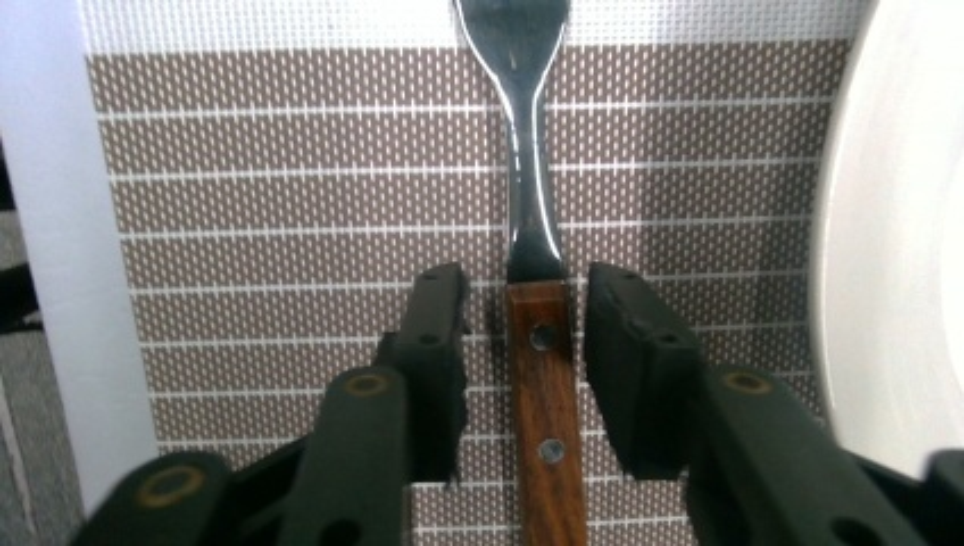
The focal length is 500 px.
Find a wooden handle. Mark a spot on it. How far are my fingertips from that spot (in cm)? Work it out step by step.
Where the fingertips would meet: at (520, 301), depth ~ 11.2 cm
Wooden handle: at (539, 335), depth ~ 8.9 cm
Forward = object depth - fingertip depth = 8.9 - 11.2 = -2.3 cm
Right of the fingertips ~ 0.2 cm
Down from the fingertips ~ 0.5 cm
Straight-line distance = sqrt(forward**2 + right**2 + down**2) = sqrt((-2.3)**2 + 0.2**2 + 0.5**2) = 2.4 cm
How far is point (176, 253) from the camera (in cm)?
11.1
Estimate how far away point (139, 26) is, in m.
0.099
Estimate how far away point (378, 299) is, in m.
0.114
